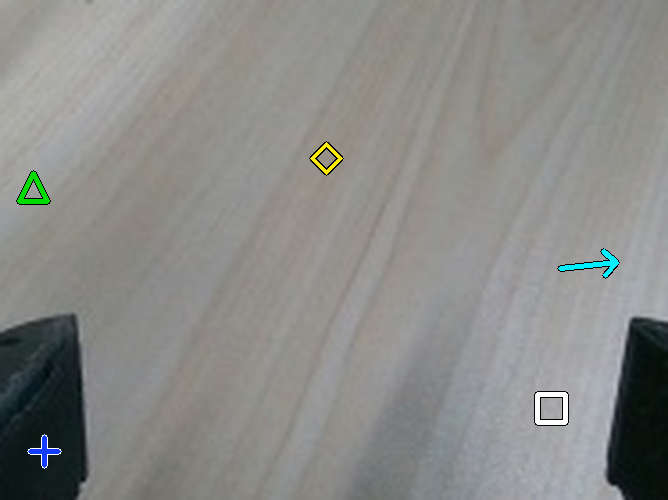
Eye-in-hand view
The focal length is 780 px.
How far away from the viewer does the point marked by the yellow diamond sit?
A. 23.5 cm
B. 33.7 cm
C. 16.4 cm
C.

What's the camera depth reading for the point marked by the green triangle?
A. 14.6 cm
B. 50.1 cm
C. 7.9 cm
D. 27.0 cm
A.

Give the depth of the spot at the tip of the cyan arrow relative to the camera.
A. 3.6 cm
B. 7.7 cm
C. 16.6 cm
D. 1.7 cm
C.

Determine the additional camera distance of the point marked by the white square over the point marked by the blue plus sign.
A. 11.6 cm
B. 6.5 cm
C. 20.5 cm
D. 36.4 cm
B.

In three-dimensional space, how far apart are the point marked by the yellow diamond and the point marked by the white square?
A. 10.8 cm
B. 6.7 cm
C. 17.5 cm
B.

